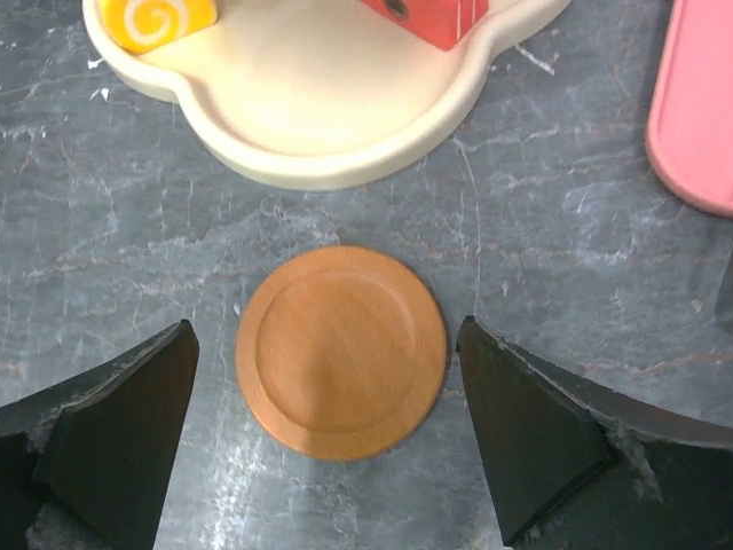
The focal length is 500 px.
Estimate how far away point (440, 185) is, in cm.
22.8
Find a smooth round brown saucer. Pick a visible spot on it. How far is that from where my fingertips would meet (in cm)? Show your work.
Where the fingertips would meet: pixel (326, 332), depth: about 15.0 cm
Smooth round brown saucer: pixel (341, 350), depth: about 20.8 cm
Forward = object depth - fingertip depth = 20.8 - 15.0 = 5.8 cm
Right of the fingertips: about 0.6 cm
Down from the fingertips: about 1.4 cm
Straight-line distance = sqrt(forward^2 + right^2 + down^2) = sqrt(5.8^2 + 0.6^2 + 1.4^2) = 6.0 cm
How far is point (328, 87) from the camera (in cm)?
25.1
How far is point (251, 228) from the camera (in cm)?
23.9
